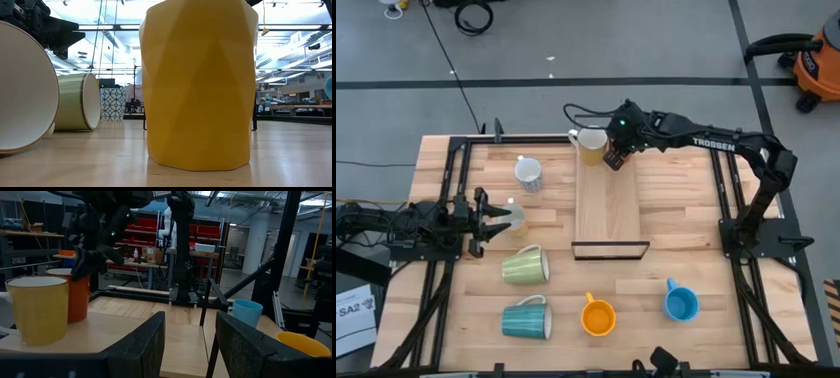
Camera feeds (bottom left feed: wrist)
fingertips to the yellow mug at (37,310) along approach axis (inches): 7.2
